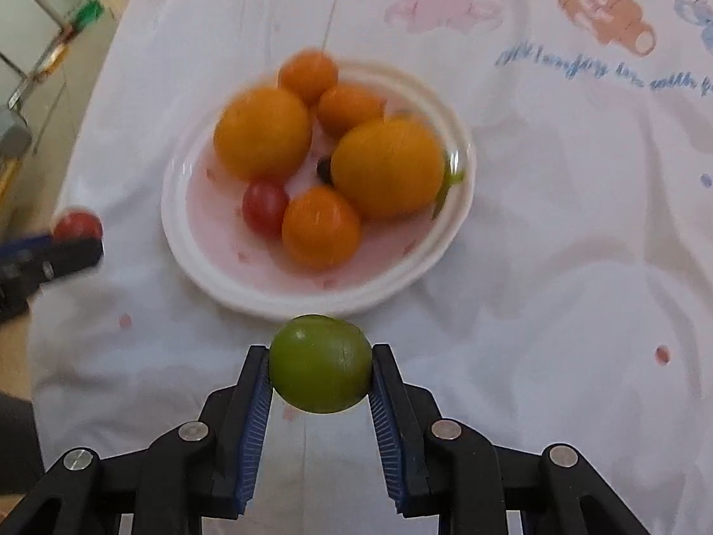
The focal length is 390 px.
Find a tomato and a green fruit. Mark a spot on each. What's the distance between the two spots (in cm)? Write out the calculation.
Tomato: pixel (266, 200), depth ~ 22.6 cm
Green fruit: pixel (319, 358), depth ~ 11.0 cm
Gap across the image ~ 7.0 cm
Depth gap = 22.6 - 11.0 = 11.6 cm
Distance = sqrt(gap across the image**2 + depth gap**2) = sqrt(7.0**2 + 11.6**2) = 13.5 cm
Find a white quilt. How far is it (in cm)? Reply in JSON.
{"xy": [634, 295], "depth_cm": 16.3}
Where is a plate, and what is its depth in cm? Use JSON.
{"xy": [241, 269], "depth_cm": 23.0}
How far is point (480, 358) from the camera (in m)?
0.179
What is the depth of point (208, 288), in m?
0.207
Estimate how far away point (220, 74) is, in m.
0.305
